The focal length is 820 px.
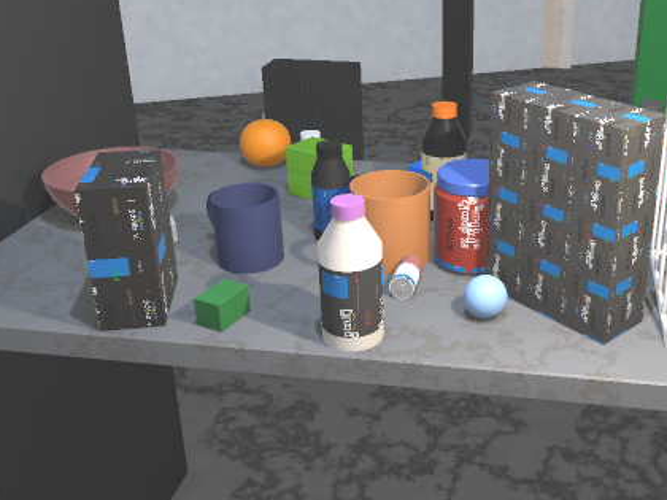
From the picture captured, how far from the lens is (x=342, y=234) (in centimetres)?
72.7

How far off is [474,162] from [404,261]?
0.446 feet

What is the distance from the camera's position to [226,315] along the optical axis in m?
0.812

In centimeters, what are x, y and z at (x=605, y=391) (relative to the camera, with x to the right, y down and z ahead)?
(23.9, 12.5, 70.7)

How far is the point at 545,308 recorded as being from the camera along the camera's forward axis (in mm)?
796

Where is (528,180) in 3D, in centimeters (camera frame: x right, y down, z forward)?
(18.4, -6.6, 76.2)

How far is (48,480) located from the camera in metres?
1.177

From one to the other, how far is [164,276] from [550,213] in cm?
37.9

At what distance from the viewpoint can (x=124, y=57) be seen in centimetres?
125.8

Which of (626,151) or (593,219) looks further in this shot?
(593,219)

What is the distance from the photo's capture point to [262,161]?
3.894 ft

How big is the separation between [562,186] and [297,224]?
0.392 metres

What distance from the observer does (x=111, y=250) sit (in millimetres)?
791

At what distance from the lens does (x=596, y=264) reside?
0.724m

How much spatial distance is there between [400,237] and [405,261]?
0.028 m
